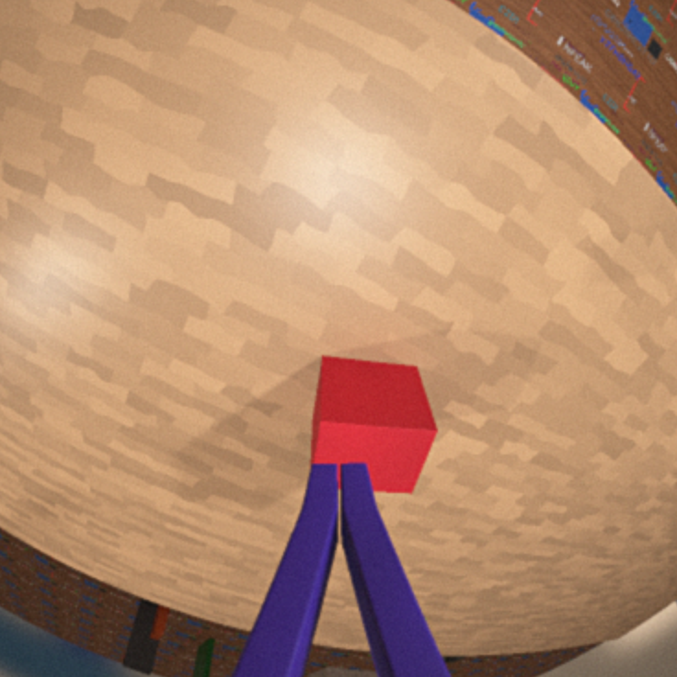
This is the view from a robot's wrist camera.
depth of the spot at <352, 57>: 149 mm.
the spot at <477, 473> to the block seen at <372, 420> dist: 141 mm.
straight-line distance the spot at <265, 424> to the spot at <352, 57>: 205 mm.
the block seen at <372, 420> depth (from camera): 181 mm.
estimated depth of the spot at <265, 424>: 247 mm.
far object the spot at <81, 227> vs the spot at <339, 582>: The spot at <339, 582>.
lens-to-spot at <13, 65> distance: 134 mm.
